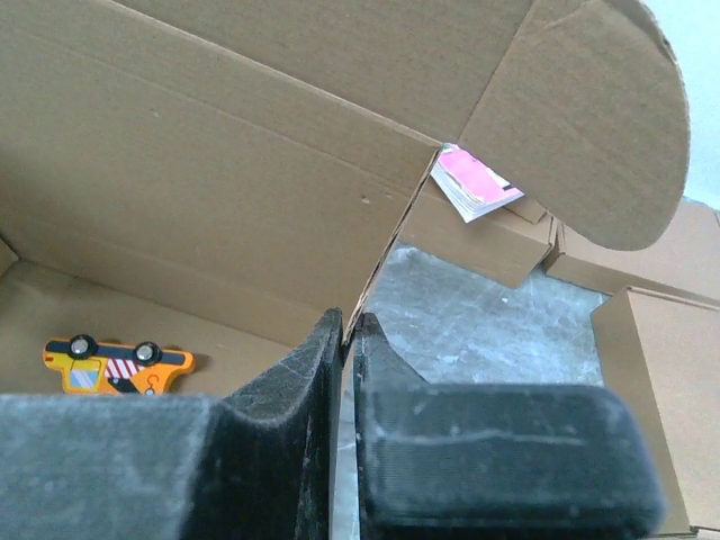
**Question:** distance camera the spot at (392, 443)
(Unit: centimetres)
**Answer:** approx. 3.1cm

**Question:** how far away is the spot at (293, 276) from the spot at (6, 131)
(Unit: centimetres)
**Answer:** approx. 14.9cm

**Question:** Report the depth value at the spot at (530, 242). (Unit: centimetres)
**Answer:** approx. 36.3cm

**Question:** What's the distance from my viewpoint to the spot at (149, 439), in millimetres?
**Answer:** approx. 31mm

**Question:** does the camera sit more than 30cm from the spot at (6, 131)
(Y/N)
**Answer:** N

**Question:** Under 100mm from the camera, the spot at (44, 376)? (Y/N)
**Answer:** N

